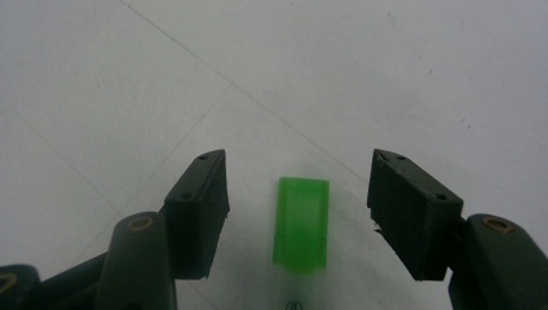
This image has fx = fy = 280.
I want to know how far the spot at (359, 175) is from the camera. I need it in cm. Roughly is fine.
About 15 centimetres.
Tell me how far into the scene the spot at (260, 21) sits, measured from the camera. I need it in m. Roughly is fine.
About 0.17 metres.
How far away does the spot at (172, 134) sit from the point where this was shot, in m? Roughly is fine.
About 0.16 metres.
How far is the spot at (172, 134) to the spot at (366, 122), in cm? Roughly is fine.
About 11 centimetres.
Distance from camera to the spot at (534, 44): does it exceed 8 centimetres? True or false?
True.
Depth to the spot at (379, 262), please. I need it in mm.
About 136 millimetres.
